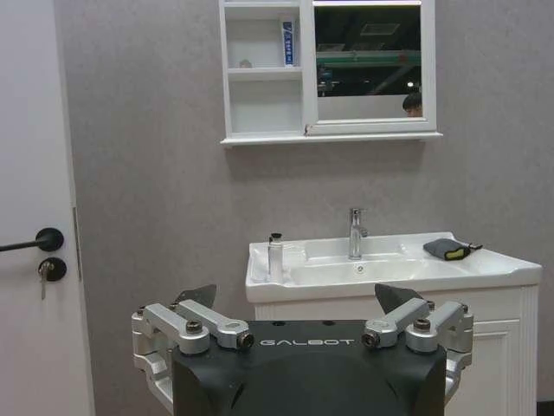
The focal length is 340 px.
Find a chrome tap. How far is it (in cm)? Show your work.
Location: (358, 231)
Edges: (358, 208), (358, 259)
Span in pixels = 259 - 208 = 51 px
Physical span: about 19.2 cm
Depth = focal length * physical span / span in pixels = 340 * 19.2 / 51 = 128.0 cm
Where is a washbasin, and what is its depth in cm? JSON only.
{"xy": [318, 268], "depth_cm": 119.7}
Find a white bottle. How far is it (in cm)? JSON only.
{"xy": [275, 244], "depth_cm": 95.3}
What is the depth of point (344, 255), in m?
1.292
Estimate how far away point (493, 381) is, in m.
0.917
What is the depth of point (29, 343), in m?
0.717
